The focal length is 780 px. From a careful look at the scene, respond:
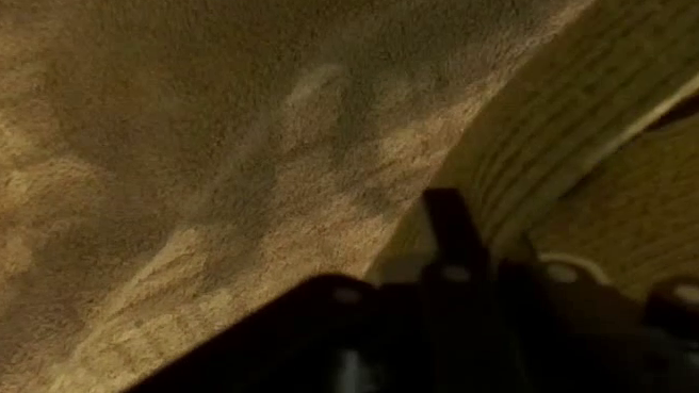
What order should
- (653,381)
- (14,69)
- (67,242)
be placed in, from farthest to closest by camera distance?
1. (67,242)
2. (14,69)
3. (653,381)

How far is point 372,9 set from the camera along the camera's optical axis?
37.0 centimetres

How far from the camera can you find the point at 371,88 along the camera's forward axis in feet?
1.323

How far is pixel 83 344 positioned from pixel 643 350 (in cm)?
40.6

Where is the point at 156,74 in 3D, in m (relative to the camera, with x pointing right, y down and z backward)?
(-0.088, -0.056, -0.350)

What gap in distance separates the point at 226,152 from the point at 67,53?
98mm

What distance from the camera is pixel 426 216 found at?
0.511 feet

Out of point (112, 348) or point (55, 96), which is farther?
point (112, 348)

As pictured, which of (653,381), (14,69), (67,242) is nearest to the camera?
(653,381)

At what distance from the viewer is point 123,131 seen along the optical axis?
365 mm

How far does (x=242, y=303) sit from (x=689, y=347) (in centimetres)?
38.8

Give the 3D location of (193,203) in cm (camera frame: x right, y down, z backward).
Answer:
(-8.3, 0.4, -41.2)

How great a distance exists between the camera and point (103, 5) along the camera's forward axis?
31.9cm

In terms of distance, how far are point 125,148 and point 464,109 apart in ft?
0.618

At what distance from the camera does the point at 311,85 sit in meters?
0.387

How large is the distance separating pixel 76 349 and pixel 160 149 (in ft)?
0.495

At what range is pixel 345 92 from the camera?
39.9 centimetres

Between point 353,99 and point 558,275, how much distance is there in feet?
0.931

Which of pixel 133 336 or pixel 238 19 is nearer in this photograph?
pixel 238 19

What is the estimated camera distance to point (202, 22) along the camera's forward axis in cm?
34.2

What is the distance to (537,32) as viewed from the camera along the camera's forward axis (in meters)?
0.422

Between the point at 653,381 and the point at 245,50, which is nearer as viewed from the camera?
the point at 653,381

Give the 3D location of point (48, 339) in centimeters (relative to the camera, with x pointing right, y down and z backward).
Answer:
(-17.1, 8.1, -44.1)
